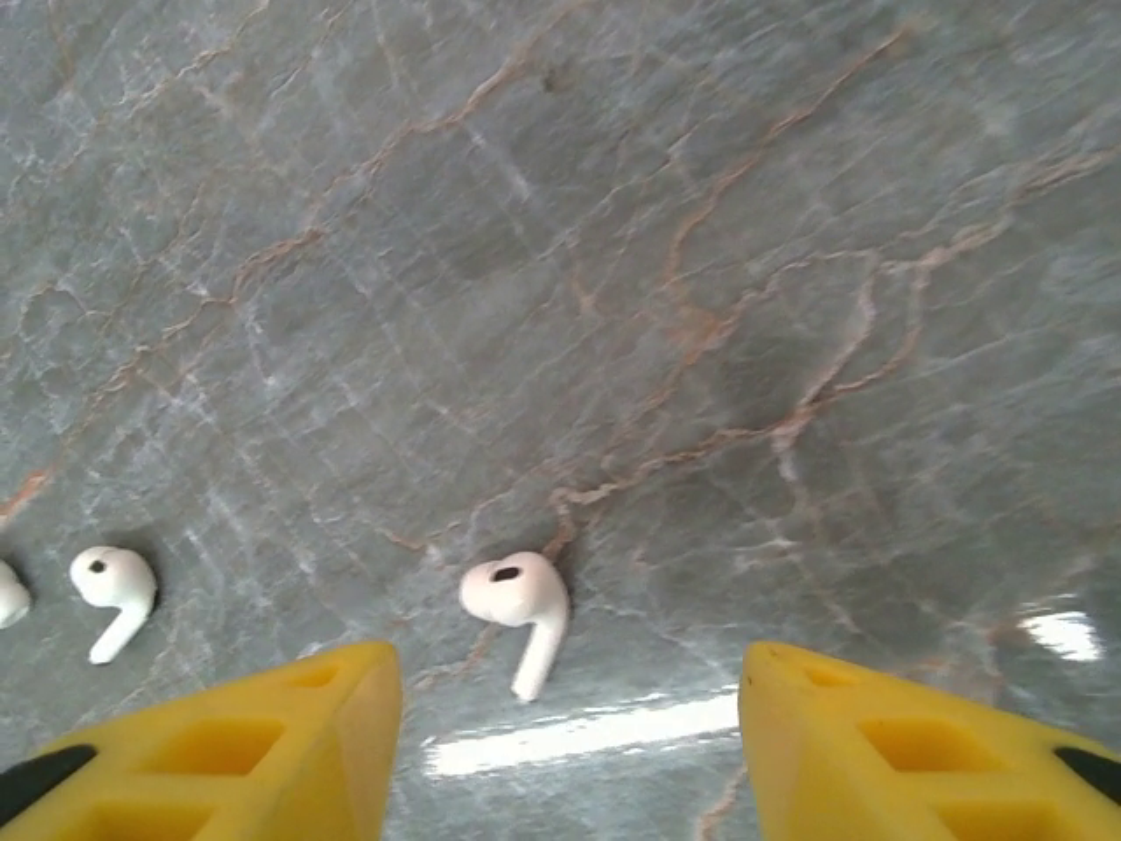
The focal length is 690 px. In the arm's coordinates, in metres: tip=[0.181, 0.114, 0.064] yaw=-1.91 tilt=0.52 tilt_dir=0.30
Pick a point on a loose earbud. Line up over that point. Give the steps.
Loose earbud: pixel (517, 605)
Spot straight below the gripper: (650, 573)
Offset right in the image ~ -0.024 m
Offset up in the image ~ -0.005 m
Image right, in the arm's axes = (cos(yaw), sin(yaw)) = (cos(-1.91), sin(-1.91)) = (-0.333, -0.943)
Image up, in the arm's axes = (-sin(yaw), cos(yaw)) = (0.943, -0.333)
Move = offset right * image right + offset up * image up = -0.024 * (-0.333, -0.943) + (-0.005) * (0.943, -0.333) = (0.003, 0.024) m
New position = tip + move = (0.181, 0.114) + (0.003, 0.024) = (0.184, 0.138) m
Distance to move = sqrt(0.003**2 + 0.024**2) = 0.024 m
Lined up already (within 0.02 m)? 0.024 >= 0.02, so no
